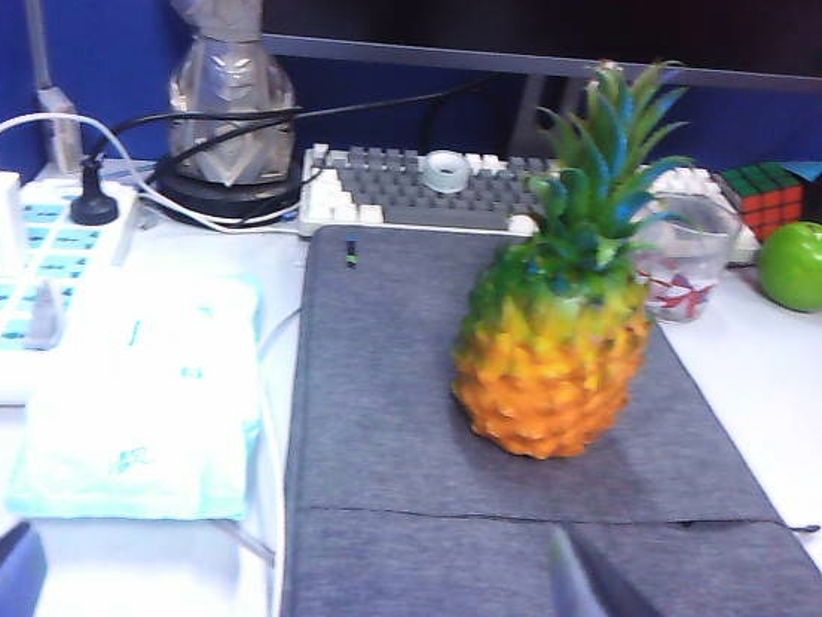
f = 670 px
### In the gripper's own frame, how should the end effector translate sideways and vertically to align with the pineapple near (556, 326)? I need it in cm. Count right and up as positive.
[+11.0, -12.1]

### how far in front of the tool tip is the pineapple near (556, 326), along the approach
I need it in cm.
22.8

